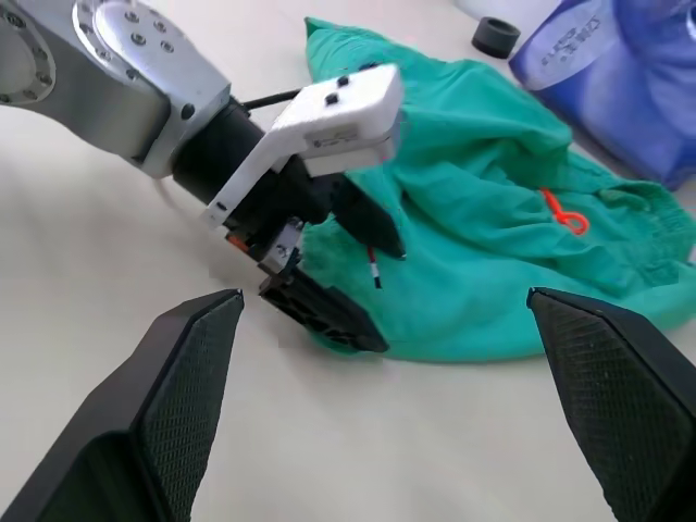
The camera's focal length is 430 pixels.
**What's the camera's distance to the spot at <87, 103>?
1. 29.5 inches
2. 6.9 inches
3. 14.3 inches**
2

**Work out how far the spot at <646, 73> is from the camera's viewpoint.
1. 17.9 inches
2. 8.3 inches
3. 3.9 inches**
1

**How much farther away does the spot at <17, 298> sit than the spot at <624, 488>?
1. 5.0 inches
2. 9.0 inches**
1

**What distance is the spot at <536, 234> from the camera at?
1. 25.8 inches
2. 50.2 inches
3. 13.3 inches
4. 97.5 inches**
3

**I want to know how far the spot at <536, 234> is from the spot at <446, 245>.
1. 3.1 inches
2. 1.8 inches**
1

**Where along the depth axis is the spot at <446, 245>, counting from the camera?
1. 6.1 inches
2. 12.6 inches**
2

